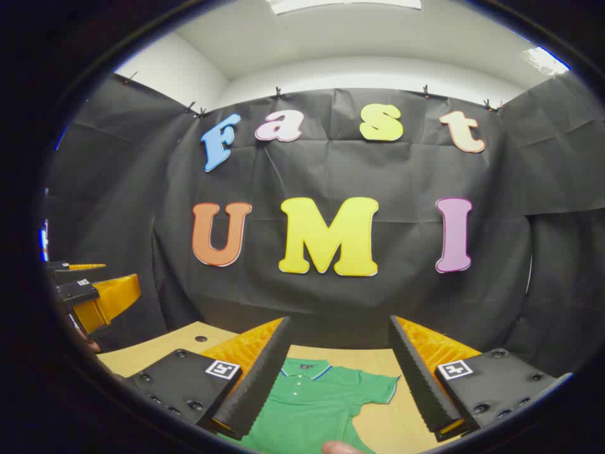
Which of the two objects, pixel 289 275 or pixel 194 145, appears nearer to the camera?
pixel 289 275

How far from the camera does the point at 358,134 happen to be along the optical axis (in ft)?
2.473

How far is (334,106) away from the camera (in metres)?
0.801

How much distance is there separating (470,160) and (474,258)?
0.484 metres

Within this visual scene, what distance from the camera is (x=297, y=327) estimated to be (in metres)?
0.685

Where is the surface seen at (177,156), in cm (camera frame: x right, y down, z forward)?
(-72.1, -44.0, 90.5)

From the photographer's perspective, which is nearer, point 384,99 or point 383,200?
point 383,200

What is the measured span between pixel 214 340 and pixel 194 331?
11.7 cm

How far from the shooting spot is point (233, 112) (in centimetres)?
92.9

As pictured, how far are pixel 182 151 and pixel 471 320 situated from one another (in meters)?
1.675

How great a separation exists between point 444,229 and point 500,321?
58.8 centimetres

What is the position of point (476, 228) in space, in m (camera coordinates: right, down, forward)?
(0.651, 0.002, 0.559)

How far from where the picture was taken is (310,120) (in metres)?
0.814

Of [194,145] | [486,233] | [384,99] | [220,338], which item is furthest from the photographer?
[194,145]

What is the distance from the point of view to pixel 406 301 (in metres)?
0.604

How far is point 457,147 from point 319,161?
2.049ft

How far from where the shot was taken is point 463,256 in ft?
1.833

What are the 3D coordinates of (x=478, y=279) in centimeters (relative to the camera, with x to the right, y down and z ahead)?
(66.0, 22.8, 52.9)

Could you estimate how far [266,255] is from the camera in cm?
74.8

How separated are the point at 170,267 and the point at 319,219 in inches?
30.47

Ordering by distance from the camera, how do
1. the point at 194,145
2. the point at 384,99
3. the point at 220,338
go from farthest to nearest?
the point at 194,145, the point at 384,99, the point at 220,338

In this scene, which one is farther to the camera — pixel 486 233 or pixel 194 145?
pixel 194 145

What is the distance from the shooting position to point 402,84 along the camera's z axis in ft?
2.541
